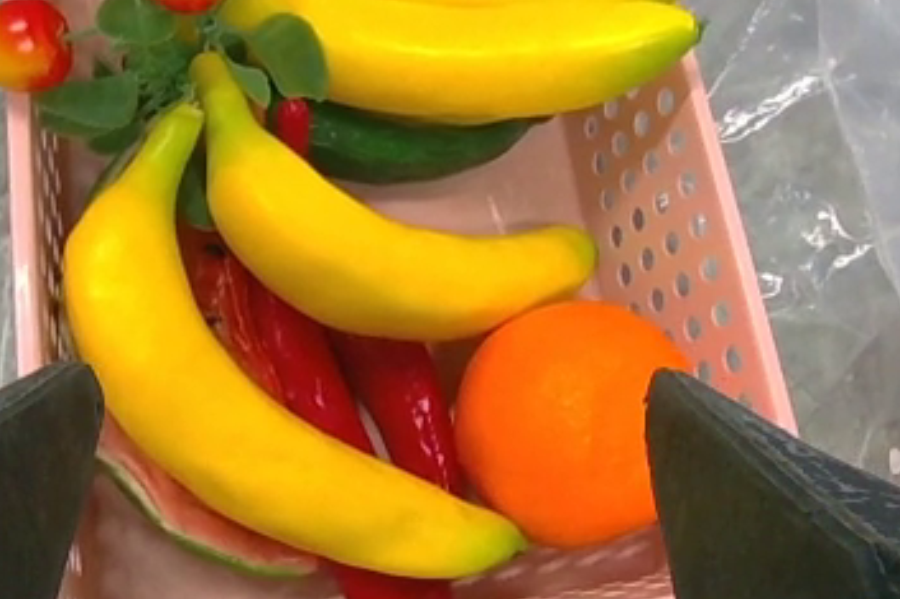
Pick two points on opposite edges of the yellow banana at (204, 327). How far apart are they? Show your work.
True span ~ 12.8 cm
Opposite edges: (101, 191), (389, 571)
Span in pixels = sqrt((389 - 101)**2 + (571 - 191)**2) = 477 px
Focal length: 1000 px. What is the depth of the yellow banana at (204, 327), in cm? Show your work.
Depth = focal length * true span / span in pixels = 1000 * 12.8 / 477 = 26.8 cm
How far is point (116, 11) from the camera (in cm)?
25.7
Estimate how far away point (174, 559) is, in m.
0.31
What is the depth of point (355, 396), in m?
0.33
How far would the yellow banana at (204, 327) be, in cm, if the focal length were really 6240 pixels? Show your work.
Depth = focal length * true span / span in pixels = 6240 * 12.8 / 477 = 167.4 cm
